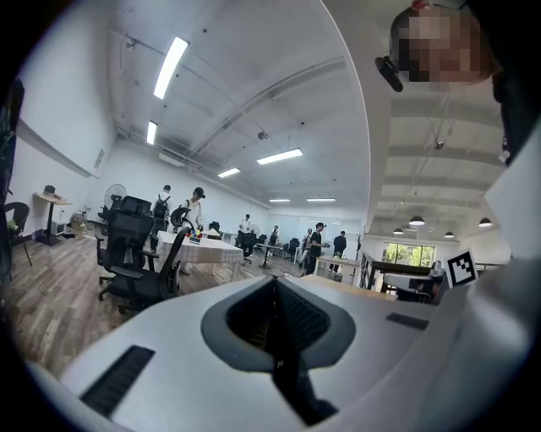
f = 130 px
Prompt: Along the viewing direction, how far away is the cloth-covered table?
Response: 1.55 meters

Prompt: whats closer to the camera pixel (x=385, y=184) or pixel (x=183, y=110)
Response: pixel (x=183, y=110)

